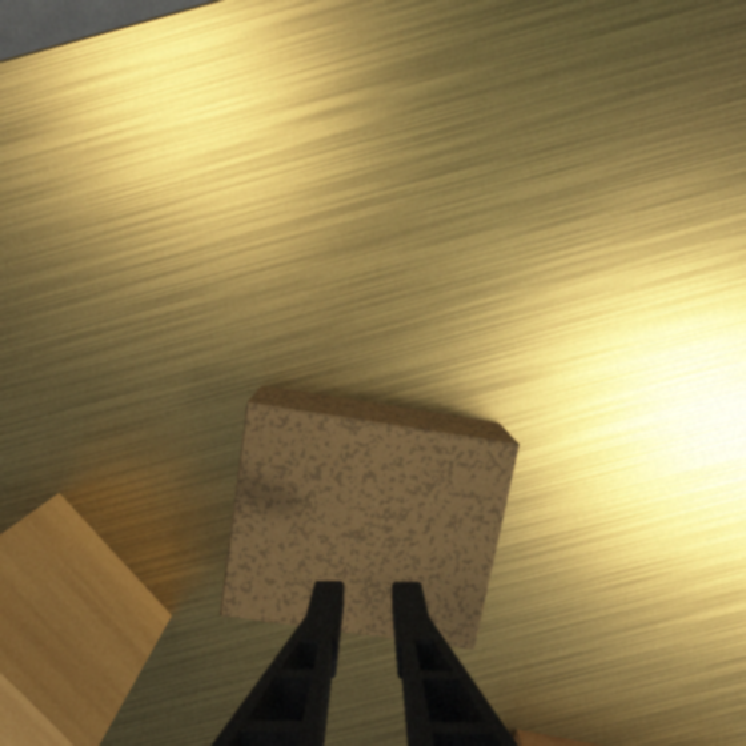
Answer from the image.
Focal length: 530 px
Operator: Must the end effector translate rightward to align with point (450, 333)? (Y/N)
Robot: Y
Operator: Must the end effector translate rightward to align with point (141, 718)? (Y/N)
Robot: N
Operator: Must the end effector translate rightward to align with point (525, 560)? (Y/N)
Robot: Y
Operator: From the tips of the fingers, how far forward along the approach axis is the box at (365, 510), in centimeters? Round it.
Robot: Close to 3 centimeters.
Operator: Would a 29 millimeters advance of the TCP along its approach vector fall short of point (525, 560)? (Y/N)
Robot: Y
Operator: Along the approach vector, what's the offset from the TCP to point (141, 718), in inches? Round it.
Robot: Point (141, 718) is 3 inches ahead.
